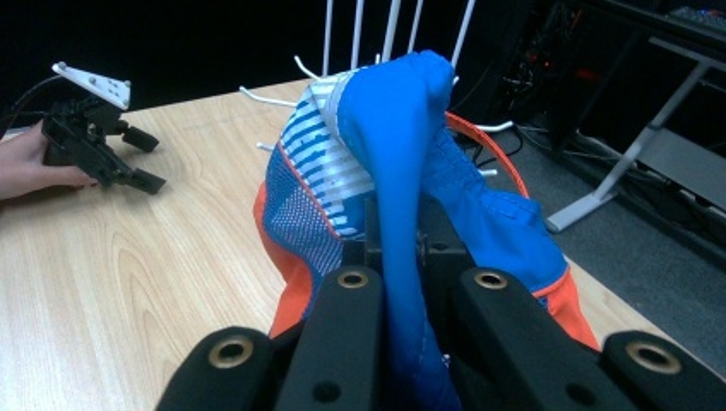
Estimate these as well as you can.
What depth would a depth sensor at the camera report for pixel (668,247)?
about 147.2 centimetres
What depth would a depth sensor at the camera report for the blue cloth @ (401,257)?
about 8.3 centimetres
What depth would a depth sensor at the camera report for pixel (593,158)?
about 183.8 centimetres
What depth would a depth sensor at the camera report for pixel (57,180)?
about 41.9 centimetres
